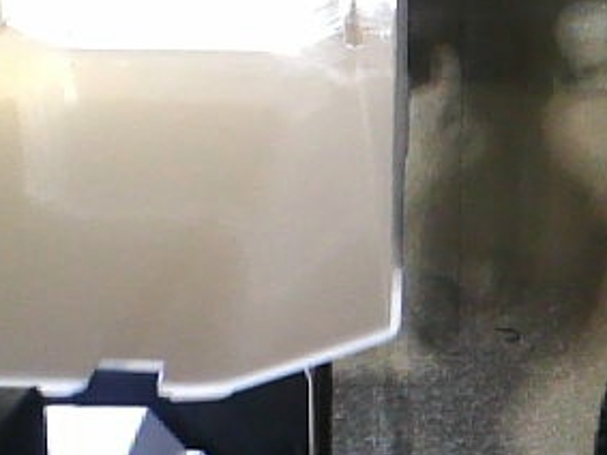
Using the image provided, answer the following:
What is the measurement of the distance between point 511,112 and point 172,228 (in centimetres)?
46.7

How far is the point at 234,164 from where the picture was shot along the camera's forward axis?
498 millimetres

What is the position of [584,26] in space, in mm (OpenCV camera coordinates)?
(217, -155, 813)

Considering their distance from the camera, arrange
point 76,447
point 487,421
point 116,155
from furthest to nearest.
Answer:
point 487,421, point 76,447, point 116,155

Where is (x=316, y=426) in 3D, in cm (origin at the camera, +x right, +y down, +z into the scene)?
(0.9, 13.3, 71.4)

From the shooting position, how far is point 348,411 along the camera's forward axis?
917 millimetres

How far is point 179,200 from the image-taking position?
460 mm

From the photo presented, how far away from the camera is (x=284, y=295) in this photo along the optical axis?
37.7 centimetres

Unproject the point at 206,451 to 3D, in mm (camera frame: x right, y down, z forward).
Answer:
(-62, 145, 694)

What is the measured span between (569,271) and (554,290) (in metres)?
0.021

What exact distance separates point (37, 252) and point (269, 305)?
0.336ft

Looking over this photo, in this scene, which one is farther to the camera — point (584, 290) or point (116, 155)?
point (584, 290)

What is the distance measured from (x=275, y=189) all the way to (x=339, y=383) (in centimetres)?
46.9

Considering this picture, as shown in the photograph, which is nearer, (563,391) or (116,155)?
(116,155)

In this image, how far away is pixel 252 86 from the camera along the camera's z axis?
643 millimetres

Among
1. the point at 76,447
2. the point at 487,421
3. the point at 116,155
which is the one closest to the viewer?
the point at 116,155

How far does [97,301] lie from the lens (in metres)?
0.383

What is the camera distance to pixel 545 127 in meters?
0.840

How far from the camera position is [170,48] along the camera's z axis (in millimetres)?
779

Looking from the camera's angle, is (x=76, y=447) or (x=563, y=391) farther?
(x=563, y=391)

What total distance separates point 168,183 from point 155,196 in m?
0.014

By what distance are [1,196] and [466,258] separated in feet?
1.631

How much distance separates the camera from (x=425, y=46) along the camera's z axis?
32.42 inches
